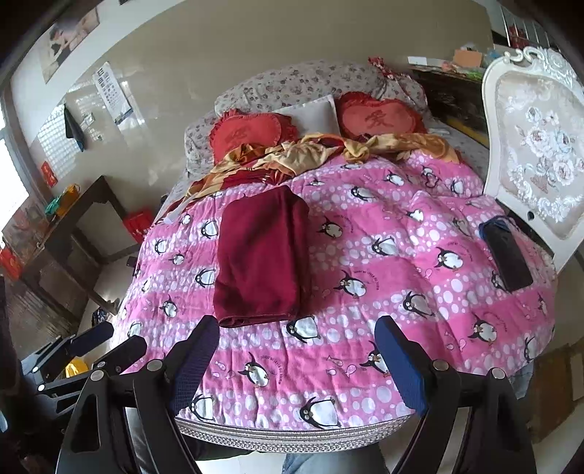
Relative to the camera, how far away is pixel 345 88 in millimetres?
840

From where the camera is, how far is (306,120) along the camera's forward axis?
0.837m

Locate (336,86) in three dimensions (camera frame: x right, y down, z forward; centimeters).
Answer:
(20.5, -82.8, 83.7)

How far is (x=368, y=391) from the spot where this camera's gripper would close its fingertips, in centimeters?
19.8

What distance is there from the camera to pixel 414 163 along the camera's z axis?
588mm

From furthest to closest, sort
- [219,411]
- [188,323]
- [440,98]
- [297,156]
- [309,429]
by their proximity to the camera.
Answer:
1. [440,98]
2. [297,156]
3. [188,323]
4. [219,411]
5. [309,429]

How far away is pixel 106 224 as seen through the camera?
1543 mm

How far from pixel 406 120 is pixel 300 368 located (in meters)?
1.040

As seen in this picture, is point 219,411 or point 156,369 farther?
point 219,411

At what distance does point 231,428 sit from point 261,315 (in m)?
0.195

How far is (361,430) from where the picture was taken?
212mm

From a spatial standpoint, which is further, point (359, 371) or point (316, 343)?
point (316, 343)

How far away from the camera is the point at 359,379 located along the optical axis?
0.259 metres

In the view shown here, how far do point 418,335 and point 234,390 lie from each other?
285 mm

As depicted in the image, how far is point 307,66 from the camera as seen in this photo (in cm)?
79.7

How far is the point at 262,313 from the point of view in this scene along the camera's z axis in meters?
0.350

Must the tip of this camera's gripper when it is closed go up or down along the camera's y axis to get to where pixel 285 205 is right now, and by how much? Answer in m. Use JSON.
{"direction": "up", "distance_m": 0.137}

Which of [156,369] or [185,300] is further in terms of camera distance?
[185,300]

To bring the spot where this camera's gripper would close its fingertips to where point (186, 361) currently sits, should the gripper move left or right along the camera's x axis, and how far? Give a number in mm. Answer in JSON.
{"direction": "left", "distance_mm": 46}

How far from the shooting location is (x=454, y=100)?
76.0 centimetres

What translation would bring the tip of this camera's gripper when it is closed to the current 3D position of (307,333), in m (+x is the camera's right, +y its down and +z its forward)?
(0.020, 0.079, 0.206)

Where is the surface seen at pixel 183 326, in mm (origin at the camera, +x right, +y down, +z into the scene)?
(-220, 135, 396)

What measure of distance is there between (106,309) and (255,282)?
1.535m

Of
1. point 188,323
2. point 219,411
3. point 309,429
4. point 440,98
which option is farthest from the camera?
point 440,98

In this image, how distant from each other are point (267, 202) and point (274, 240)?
0.076m

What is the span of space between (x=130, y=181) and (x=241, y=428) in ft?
6.016

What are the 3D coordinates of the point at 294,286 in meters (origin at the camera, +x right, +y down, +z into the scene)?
(0.000, 0.042, 0.346)
